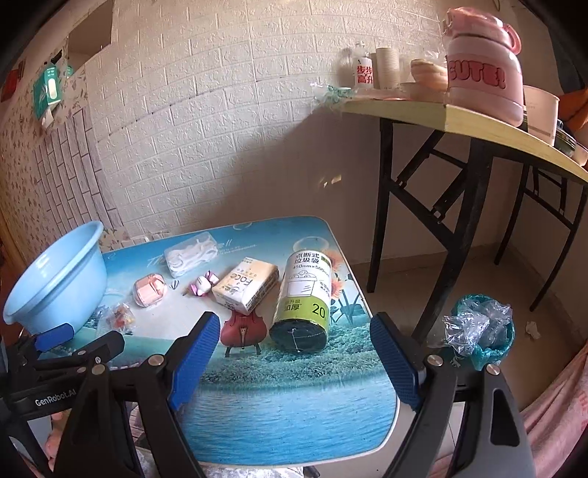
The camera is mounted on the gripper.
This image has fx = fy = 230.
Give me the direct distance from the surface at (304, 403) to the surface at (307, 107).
Approximately 73.6 centimetres
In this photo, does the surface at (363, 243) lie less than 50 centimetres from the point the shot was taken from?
No
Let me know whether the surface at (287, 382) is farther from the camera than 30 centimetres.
No
